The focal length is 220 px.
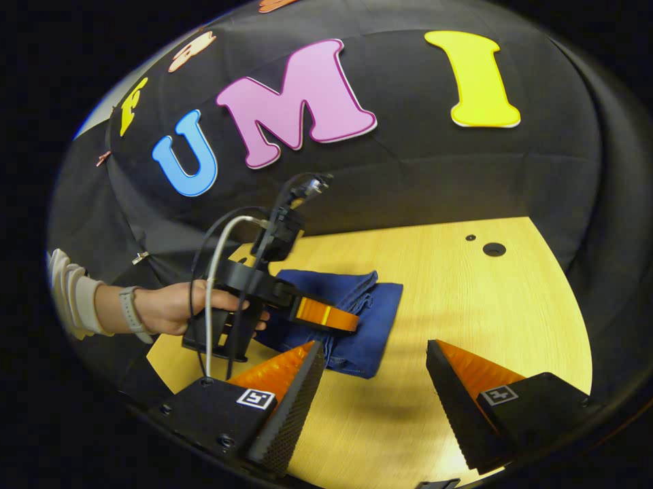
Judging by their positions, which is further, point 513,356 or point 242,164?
point 242,164

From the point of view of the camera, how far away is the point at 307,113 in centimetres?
40.1

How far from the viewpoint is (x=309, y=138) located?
0.446m

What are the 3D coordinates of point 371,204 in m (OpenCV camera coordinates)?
(0.114, -0.118, 0.539)

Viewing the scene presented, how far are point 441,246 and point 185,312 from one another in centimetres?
51.4

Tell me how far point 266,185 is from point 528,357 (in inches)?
28.50

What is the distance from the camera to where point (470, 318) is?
0.281 m

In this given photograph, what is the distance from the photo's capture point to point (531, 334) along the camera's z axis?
192 mm

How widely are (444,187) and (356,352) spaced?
1.426 ft

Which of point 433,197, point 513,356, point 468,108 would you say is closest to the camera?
point 513,356

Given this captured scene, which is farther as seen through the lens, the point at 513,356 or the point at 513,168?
the point at 513,168

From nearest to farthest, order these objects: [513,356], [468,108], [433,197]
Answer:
[513,356]
[468,108]
[433,197]

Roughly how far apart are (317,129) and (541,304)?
598 mm

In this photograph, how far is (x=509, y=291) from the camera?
0.910ft

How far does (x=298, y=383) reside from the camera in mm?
94

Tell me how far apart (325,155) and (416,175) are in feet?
0.711

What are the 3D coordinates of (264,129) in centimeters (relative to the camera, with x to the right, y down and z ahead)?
(-16.8, -31.9, 45.5)

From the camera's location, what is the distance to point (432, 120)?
330mm

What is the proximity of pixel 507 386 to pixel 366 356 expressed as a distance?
274 millimetres

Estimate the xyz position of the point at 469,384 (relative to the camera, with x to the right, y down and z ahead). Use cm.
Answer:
(6.7, 8.1, 6.9)

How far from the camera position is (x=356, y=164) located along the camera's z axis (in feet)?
1.521

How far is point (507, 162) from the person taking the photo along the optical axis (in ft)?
1.048

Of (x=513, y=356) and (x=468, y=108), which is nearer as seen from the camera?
(x=513, y=356)
